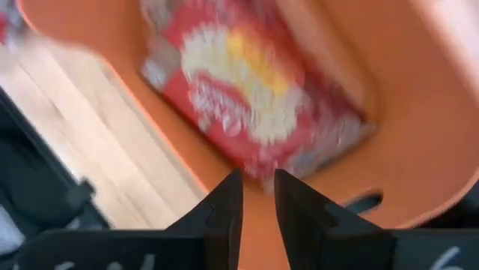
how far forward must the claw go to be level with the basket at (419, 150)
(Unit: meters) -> 0.058 meters
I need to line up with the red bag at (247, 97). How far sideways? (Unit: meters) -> left 0.003 meters
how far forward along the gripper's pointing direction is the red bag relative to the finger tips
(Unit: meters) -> 0.121 meters
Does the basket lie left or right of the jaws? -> right
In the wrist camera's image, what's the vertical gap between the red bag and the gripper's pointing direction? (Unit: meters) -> up 0.011 meters
